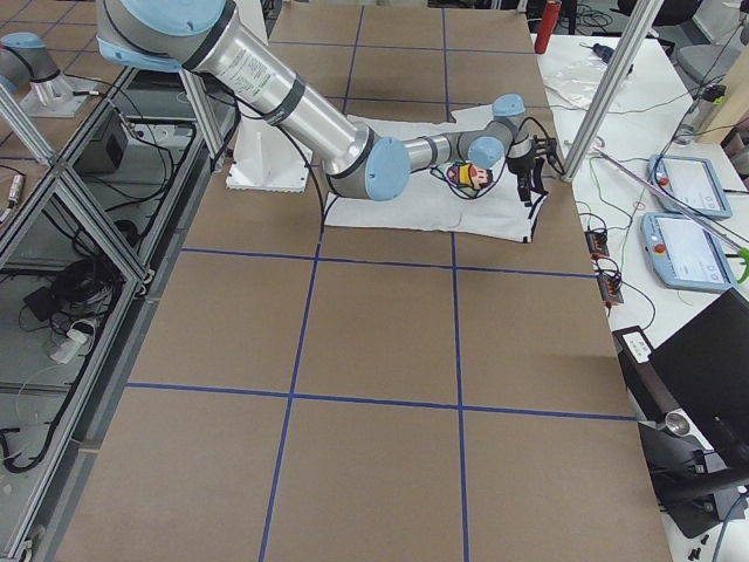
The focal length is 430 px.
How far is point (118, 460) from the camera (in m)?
0.94
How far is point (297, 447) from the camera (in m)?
0.96
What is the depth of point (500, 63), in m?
1.87
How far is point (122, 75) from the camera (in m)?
1.89
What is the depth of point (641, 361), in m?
1.11
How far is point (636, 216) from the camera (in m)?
1.50
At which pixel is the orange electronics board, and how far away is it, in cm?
(598, 245), 138.0 cm
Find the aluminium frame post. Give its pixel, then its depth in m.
(645, 19), 1.012 m
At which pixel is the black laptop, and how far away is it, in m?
(702, 365), 0.878 m
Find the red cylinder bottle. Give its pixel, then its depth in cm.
(550, 18), 197.5 cm
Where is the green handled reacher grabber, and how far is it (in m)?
(744, 252), 1.290 m
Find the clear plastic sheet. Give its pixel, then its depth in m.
(577, 84), 1.958 m
